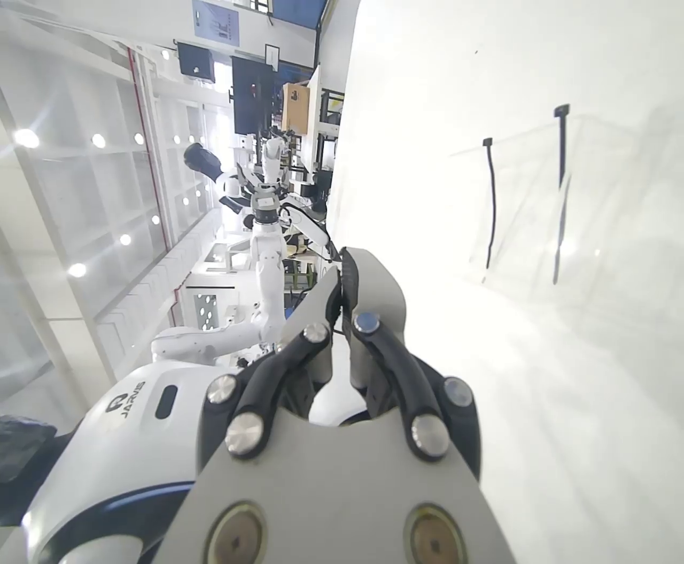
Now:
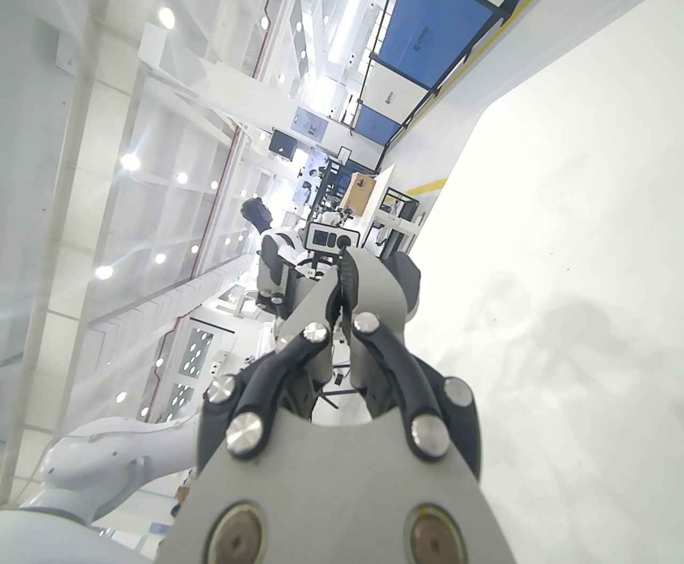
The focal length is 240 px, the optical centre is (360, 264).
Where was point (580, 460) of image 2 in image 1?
[389, 236]
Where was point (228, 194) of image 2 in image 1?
[160, 145]
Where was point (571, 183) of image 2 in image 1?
[385, 90]
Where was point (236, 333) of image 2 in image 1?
[236, 287]
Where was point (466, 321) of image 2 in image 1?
[361, 198]
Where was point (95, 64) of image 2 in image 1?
out of view
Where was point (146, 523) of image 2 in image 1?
hidden
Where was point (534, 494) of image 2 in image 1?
[381, 260]
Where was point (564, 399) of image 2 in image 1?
[386, 216]
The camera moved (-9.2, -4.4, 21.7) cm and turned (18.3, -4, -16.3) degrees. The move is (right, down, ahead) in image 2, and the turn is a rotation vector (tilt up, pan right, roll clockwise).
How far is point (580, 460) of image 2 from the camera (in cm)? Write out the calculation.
In image 1: (389, 236)
Lens distortion: small
Without the rotation = (389, 236) rotated by (-18.3, 4, 16.3) degrees = (403, 325)
Parallax in x = 403 - 580 = -177 px
Pixels from centre = 403 - 360 = 43 px
Depth = (focal length * move right - pixels from centre * move ahead) / parallax = (240 * (-9.2) - 43 * 21.7) / (-177) = (-2208 - 933.1) / (-177) = -3141.1 / (-177) = 17.7 cm
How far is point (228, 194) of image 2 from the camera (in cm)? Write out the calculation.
In image 1: (160, 145)
Lens distortion: small
Without the rotation = (160, 145) rotated by (-18.3, 4, 16.3) degrees = (232, 193)
Parallax in x = 232 - 228 = 4 px, too small to triangulate
Estimated depth ≈ 473.7 cm
